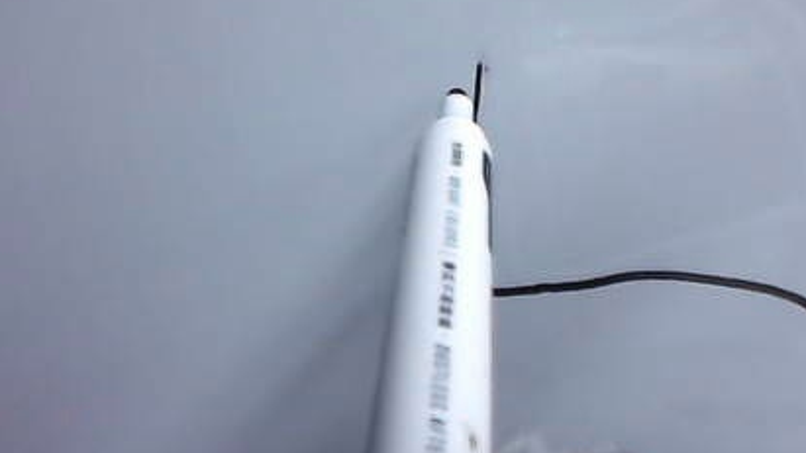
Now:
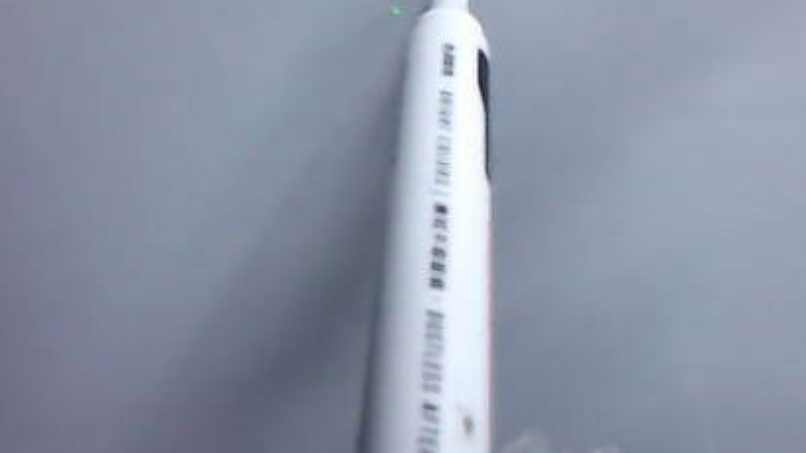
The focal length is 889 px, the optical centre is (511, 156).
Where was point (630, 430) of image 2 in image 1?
out of view
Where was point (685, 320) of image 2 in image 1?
out of view
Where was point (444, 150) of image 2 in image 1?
moved
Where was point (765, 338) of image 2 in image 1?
out of view
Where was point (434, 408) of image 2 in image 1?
moved
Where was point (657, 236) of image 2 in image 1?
out of view
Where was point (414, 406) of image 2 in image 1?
moved
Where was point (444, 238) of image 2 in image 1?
moved
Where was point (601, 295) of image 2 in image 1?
out of view
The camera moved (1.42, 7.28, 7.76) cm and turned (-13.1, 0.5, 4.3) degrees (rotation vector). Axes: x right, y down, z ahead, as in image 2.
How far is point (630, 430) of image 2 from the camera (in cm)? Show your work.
In image 1: out of view, so can't triangulate
Depth by eye ≈ 22.8 cm
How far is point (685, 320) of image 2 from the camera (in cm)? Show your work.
In image 1: out of view, so can't triangulate
Depth by eye ≈ 20.4 cm
